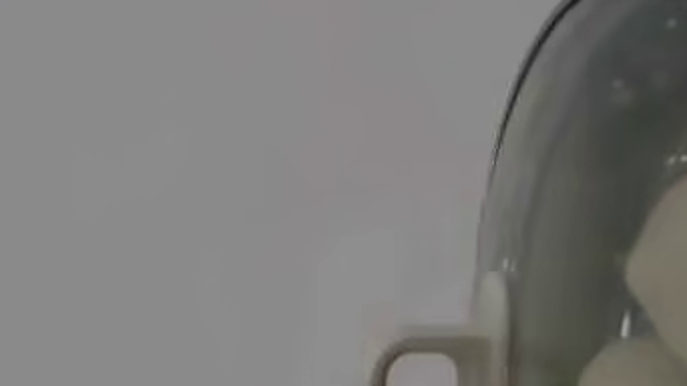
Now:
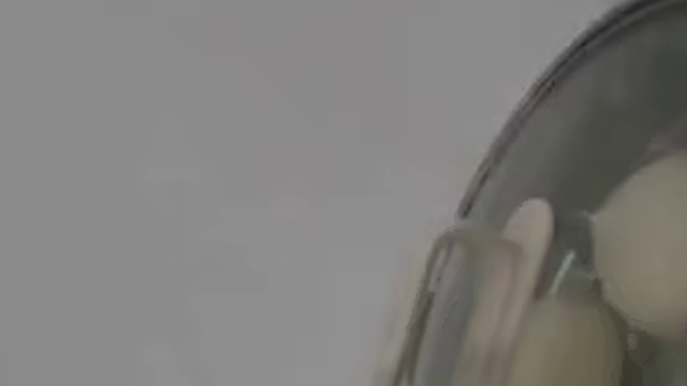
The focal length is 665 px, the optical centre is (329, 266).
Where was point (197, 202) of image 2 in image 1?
[244, 288]
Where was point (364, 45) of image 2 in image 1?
[354, 62]
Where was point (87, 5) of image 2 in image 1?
[78, 141]
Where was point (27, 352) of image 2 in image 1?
out of view
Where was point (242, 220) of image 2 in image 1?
[293, 289]
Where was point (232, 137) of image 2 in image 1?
[255, 211]
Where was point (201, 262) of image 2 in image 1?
[268, 346]
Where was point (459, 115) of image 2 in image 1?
[479, 91]
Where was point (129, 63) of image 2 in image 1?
[134, 179]
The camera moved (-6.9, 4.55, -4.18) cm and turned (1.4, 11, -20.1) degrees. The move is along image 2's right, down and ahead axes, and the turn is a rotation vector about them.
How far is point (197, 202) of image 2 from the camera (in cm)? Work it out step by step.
In image 1: (244, 288)
Lens distortion: small
Without the rotation = (244, 288) rotated by (-1.4, -11, 20.1) degrees = (106, 250)
Disparity in x = 106 - 197 = -91 px
Pixels from centre = 106 - 329 = -223 px
Depth = (focal length * move right - pixels from centre * move ahead) / disparity = (665 * (-6.9) - (-223) * (-4.18)) / (-91) = (-4588.5 - 932.14) / (-91) = -5520.64 / (-91) = 60.7 cm
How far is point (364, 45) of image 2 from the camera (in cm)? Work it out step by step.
In image 1: (354, 62)
Lens distortion: small
Without the rotation = (354, 62) rotated by (-1.4, -11, 20.1) degrees = (294, 78)
Disparity in x = 294 - 364 = -70 px
Pixels from centre = 294 - 329 = -35 px
Depth = (focal length * move right - pixels from centre * move ahead) / disparity = (665 * (-6.9) - (-35) * (-4.18)) / (-70) = (-4588.5 - 146.3) / (-70) = -4734.8 / (-70) = 67.6 cm
